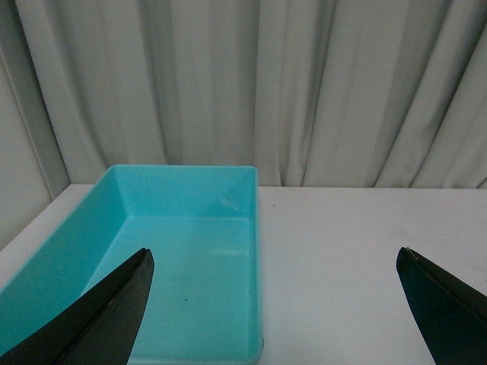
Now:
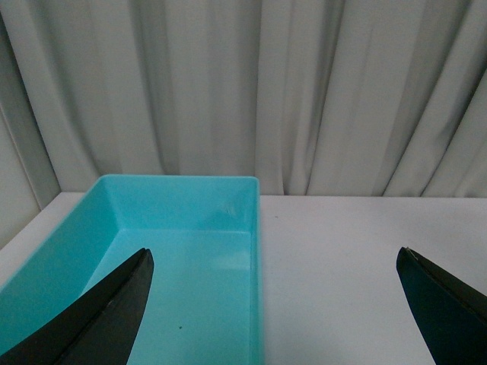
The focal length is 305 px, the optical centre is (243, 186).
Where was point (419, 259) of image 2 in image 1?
on the gripper
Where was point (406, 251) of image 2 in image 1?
on the gripper
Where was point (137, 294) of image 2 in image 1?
on the gripper
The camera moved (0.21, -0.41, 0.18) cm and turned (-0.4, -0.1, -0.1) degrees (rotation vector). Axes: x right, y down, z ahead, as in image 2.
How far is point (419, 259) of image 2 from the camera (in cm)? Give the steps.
In image 1: it moves with the camera, so can't triangulate
Estimated depth ≈ 9.1 cm
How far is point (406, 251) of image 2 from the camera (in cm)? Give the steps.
In image 1: it moves with the camera, so can't triangulate
Estimated depth ≈ 9.8 cm
